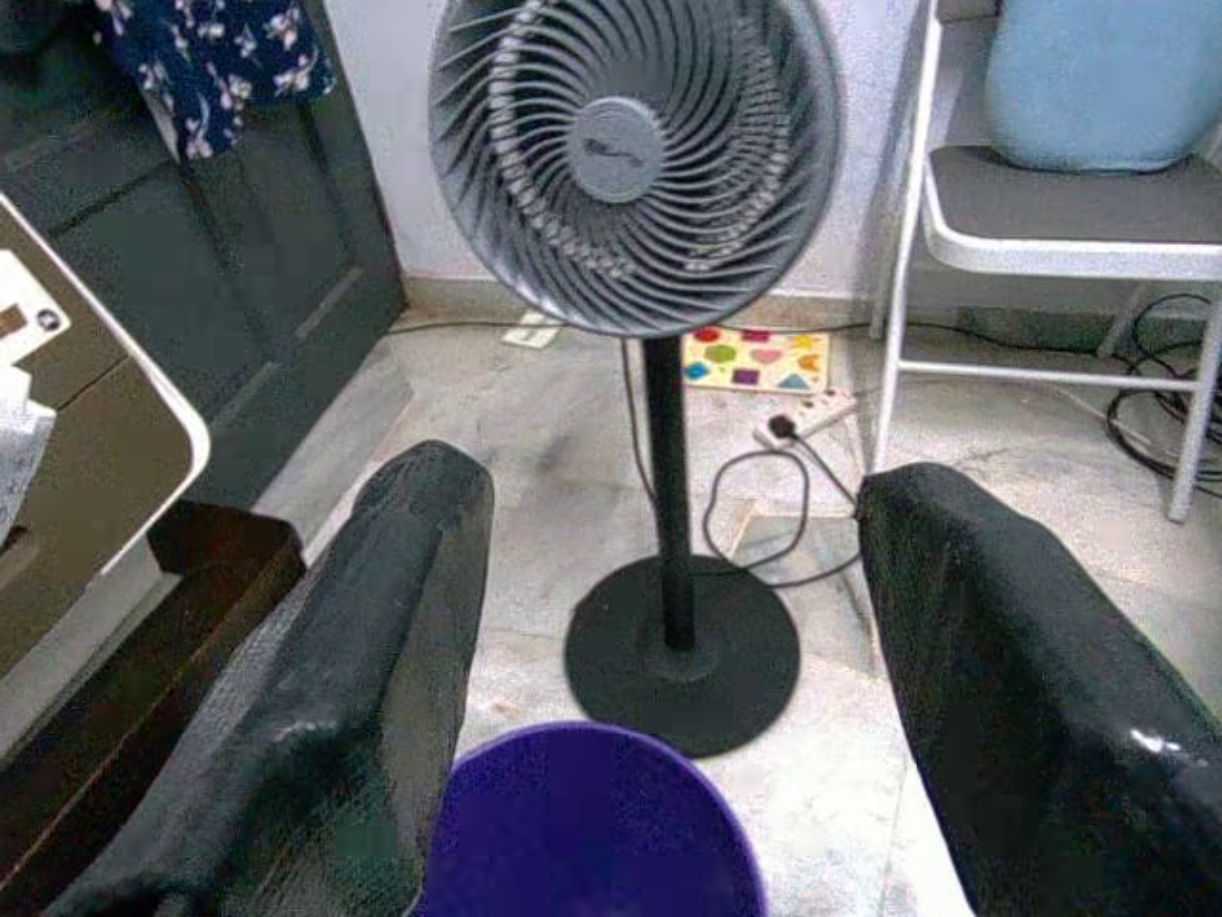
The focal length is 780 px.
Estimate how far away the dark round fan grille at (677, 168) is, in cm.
48.8
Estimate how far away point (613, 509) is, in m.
1.17
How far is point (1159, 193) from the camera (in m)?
0.93
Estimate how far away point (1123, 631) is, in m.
0.06
